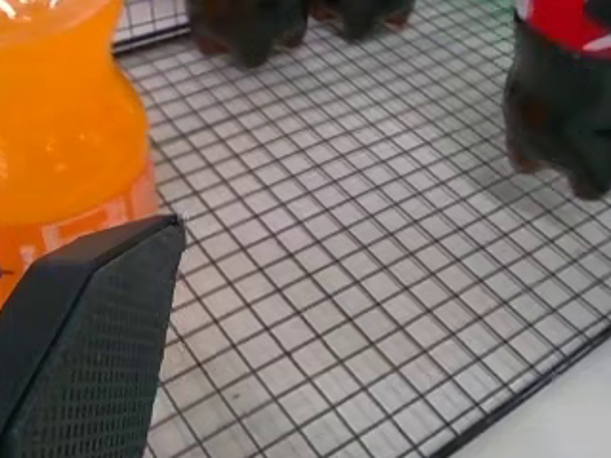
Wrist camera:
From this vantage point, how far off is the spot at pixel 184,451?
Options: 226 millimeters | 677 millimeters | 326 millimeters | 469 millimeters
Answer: 226 millimeters
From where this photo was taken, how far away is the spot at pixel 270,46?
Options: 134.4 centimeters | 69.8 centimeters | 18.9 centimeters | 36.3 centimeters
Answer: 36.3 centimeters
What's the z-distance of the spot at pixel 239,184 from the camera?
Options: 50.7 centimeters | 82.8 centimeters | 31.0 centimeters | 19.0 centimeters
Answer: 31.0 centimeters
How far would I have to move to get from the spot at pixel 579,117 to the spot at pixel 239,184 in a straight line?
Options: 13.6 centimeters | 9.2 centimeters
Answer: 13.6 centimeters
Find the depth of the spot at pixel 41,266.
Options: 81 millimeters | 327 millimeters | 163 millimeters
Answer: 81 millimeters
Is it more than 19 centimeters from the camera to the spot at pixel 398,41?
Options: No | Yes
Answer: Yes
